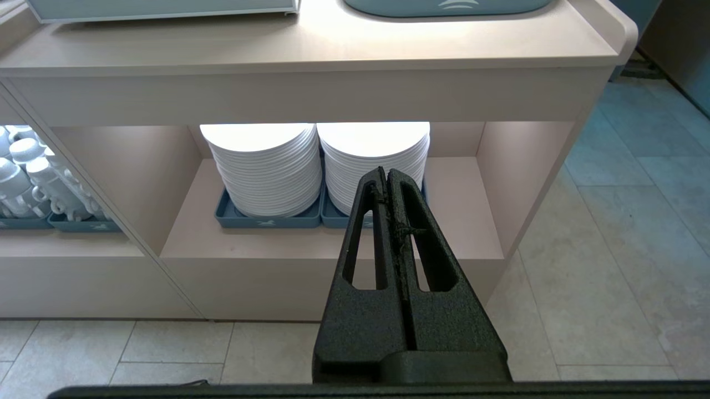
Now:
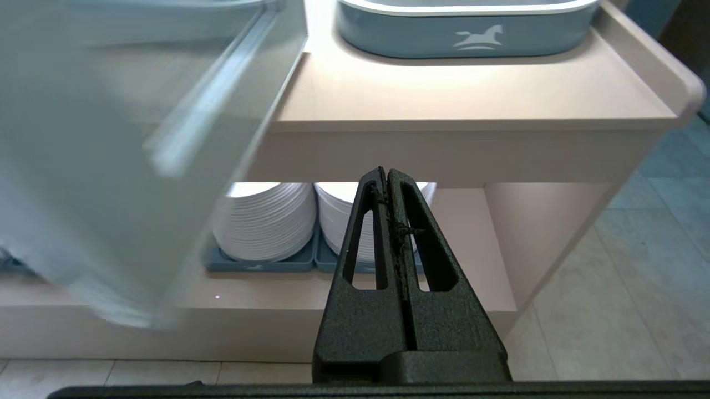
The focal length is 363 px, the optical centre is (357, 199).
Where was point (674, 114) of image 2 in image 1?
[616, 52]
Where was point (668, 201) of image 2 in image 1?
[656, 178]
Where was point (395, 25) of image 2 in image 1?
out of view
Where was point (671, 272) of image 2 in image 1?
[656, 242]
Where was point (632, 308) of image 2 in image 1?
[618, 274]
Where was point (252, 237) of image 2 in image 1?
[265, 192]
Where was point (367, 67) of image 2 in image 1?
[366, 24]
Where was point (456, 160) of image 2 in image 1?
[441, 98]
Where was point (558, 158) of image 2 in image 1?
[526, 96]
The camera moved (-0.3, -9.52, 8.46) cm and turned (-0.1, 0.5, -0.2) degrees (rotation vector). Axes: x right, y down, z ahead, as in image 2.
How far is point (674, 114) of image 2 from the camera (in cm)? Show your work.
Match in image 1: (616, 52)
Lens distortion: small
Corrected for the turn = (616, 52) rotated by (0.1, -0.5, 0.2) degrees = (612, 53)
Disparity in x = 612 - 674 = -62 px
Pixels from centre = 612 - 357 = 255 px
Depth = (focal length * move right - pixels from centre * move ahead) / disparity = (363 * (-0.3) - 255 * 8.46) / (-62) = (-108.9 - 2157.3) / (-62) = -2266.2 / (-62) = 36.6 cm
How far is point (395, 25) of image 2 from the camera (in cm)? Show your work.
Match in image 1: out of view, so can't triangulate
Depth ~ 42.8 cm
